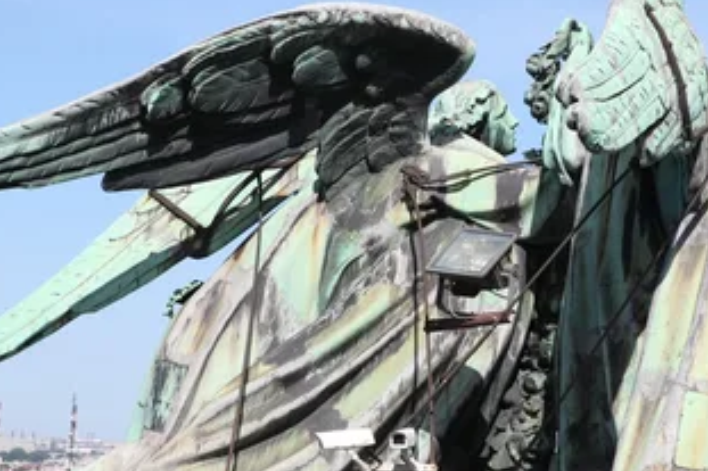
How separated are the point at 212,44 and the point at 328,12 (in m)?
0.62

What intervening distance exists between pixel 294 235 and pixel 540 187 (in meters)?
1.46

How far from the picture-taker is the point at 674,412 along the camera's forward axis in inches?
451

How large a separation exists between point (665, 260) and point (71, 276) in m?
3.64

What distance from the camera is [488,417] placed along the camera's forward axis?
43.0 feet

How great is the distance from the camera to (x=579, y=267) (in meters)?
12.3

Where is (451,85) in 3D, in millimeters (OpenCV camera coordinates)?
(501, -769, 13363)

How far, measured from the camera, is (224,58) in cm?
1304

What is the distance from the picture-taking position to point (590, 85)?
35.7 feet

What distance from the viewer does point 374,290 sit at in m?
13.3

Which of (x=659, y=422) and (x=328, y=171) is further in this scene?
(x=328, y=171)

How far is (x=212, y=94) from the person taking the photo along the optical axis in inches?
517

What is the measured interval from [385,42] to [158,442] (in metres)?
2.38

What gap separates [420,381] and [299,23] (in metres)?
1.87

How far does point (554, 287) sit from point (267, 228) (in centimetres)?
181

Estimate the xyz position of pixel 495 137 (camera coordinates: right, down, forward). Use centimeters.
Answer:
(77, -53, 1420)

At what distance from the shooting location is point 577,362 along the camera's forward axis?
40.3 feet

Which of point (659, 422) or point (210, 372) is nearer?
point (659, 422)

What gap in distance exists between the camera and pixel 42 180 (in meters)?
13.0

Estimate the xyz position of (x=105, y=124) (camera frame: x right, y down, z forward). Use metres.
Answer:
(-1.24, -0.56, 13.09)
